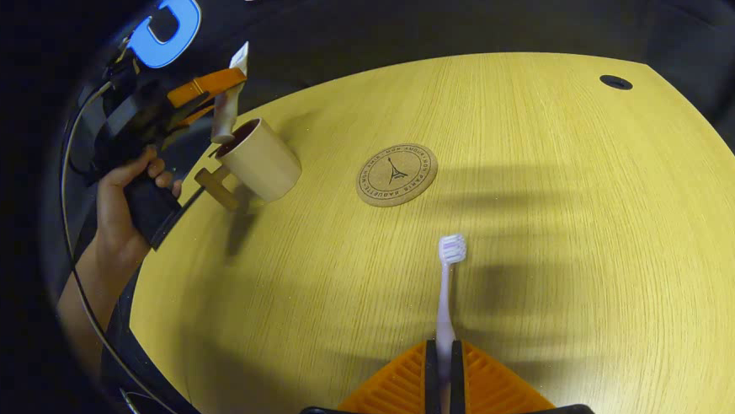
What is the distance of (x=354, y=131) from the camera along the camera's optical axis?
1.273ft

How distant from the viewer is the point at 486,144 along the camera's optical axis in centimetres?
26.9

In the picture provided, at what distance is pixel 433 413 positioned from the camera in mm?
67

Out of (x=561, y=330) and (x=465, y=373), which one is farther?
(x=561, y=330)

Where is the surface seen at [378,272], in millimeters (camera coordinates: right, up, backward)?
(8, -63, -224)

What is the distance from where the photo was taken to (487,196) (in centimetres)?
22.6

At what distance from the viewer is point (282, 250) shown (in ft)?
0.959

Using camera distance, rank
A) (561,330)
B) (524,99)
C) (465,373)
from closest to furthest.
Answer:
(465,373), (561,330), (524,99)

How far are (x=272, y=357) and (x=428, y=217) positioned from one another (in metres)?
0.216

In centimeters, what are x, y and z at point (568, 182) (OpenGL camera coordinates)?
(18.1, 3.0, -19.8)

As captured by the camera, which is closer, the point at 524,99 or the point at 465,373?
the point at 465,373

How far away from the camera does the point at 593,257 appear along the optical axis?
0.149m

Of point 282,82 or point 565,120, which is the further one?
point 282,82

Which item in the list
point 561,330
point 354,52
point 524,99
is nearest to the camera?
point 561,330

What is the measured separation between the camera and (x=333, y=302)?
0.224 metres

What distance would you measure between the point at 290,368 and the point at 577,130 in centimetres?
41.3

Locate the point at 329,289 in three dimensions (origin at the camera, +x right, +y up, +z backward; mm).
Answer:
(-37, -83, -235)

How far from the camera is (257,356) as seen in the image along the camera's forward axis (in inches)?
8.75

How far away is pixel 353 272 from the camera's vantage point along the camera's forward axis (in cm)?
23.5

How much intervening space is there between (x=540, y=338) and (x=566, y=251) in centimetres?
8.0

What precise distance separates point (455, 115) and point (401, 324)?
28.7cm

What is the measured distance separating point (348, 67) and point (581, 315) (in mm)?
623

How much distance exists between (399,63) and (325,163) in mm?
325
